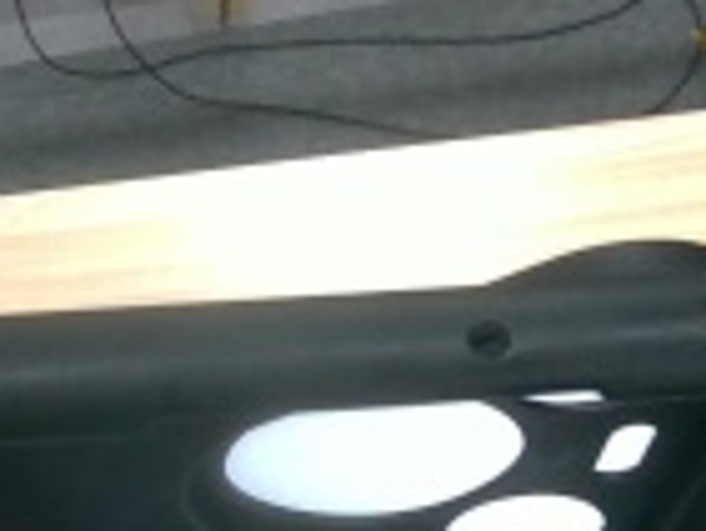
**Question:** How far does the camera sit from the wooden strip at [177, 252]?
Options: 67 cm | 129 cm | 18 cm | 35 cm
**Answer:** 35 cm

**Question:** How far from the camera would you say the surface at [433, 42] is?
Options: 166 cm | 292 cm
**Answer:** 166 cm

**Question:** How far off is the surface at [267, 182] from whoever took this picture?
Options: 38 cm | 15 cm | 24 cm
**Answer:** 38 cm

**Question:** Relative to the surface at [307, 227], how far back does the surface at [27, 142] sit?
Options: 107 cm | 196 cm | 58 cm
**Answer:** 107 cm

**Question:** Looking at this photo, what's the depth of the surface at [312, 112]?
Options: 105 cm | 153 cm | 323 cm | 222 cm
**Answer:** 153 cm

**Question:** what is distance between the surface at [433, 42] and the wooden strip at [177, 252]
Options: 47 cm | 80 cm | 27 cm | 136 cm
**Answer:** 136 cm

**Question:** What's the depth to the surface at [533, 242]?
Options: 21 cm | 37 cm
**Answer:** 37 cm

